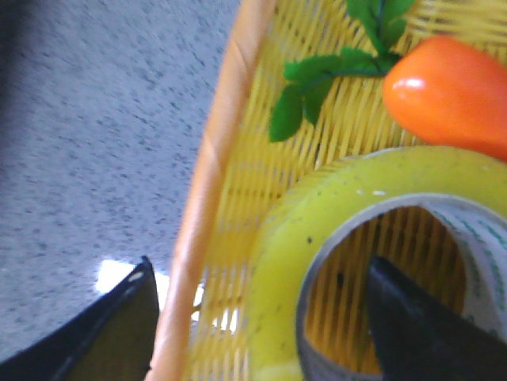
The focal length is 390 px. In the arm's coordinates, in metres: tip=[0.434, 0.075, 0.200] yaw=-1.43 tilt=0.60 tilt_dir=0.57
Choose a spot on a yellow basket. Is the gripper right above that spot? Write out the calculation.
Yellow basket: pixel (245, 172)
Going straight down, the gripper lands at: (258, 287)
Offset right in the picture ~ -0.013 m
Offset up in the picture ~ 0.042 m
Picture right, in the arm's axes = (cos(yaw), sin(yaw)) = (cos(-1.43), sin(-1.43)) = (0.140, -0.990)
Picture up, in the arm's axes = (-sin(yaw), cos(yaw)) = (0.990, 0.140)
Move = offset right * picture right + offset up * picture up = -0.013 * (0.140, -0.990) + 0.042 * (0.990, 0.140) = (0.040, 0.019) m
New position = tip + move = (0.434, 0.075) + (0.040, 0.019) = (0.474, 0.094) m
Length of the move = sqrt(0.040**2 + 0.019**2) = 0.044 m
Lined up (within 0.02 m)? 0.044 >= 0.02, so no
